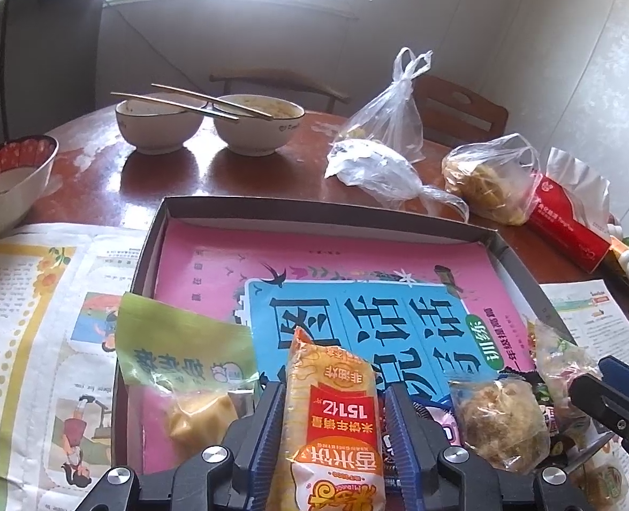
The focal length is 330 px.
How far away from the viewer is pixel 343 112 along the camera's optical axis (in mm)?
1196

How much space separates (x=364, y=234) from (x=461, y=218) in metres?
0.12

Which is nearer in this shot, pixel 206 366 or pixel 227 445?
pixel 227 445

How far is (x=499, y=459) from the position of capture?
0.11 metres

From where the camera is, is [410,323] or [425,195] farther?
[425,195]

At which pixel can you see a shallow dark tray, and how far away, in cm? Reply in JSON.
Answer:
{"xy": [154, 239], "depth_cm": 19.1}

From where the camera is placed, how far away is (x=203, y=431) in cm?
10.5

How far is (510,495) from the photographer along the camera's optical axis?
53mm

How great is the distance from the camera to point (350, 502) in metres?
0.07

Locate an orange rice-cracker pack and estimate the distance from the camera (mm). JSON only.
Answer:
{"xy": [328, 454], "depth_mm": 86}

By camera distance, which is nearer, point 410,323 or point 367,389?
point 367,389

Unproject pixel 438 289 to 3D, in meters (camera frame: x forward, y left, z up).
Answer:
(0.250, -0.099, -0.025)

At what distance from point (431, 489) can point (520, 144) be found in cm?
49.4

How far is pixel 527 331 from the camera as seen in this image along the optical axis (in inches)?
9.23

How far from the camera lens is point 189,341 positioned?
0.471 feet

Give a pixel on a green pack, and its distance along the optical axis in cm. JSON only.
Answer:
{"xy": [173, 345], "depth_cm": 13.7}

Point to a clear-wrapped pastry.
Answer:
(501, 424)

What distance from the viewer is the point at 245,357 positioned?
0.538 feet

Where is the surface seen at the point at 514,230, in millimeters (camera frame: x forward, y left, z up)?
(427, -293, 47)

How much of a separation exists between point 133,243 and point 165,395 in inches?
6.26

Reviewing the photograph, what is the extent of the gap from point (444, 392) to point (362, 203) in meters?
0.23
